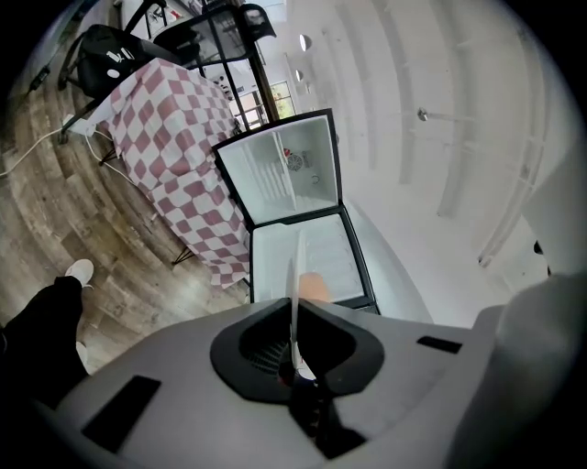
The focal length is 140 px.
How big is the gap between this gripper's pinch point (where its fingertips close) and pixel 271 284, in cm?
41.1

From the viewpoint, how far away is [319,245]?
1.753 ft

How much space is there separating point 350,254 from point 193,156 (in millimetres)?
650

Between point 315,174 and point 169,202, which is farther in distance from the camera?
point 315,174

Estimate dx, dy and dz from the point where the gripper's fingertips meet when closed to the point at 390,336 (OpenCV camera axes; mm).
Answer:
(38, -4, -61)

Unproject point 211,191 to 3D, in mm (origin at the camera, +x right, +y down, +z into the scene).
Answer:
(-294, -149, 447)

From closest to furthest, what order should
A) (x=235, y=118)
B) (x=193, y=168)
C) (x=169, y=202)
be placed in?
(x=193, y=168), (x=169, y=202), (x=235, y=118)

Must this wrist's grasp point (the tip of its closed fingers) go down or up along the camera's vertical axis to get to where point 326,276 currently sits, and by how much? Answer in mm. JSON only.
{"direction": "down", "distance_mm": 101}

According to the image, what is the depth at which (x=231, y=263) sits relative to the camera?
2.305 ft

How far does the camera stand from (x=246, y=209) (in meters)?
0.614

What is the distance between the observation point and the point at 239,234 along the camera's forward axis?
1.937ft

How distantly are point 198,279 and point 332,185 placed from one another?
1.286 metres

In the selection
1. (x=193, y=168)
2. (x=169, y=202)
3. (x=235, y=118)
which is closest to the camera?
(x=193, y=168)

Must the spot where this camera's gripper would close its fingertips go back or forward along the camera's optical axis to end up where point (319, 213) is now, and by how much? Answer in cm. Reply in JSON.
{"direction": "forward", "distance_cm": 47.9}

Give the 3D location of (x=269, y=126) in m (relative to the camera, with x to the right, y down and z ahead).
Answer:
(-0.080, -0.362, 0.399)

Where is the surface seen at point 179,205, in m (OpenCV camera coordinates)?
(-0.461, -0.112, 0.465)

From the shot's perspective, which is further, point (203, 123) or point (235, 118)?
point (235, 118)

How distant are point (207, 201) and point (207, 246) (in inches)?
10.14

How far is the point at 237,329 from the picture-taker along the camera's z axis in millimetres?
61

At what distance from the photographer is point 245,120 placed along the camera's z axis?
2.603 ft

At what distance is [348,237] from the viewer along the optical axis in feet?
1.700

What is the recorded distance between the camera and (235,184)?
0.531 m

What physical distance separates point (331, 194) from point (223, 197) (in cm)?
48.1

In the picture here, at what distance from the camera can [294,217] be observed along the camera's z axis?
61.2 centimetres

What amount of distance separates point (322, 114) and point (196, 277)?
1408 mm

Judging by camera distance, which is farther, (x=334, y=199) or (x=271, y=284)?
(x=334, y=199)

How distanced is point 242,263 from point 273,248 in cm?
25.4
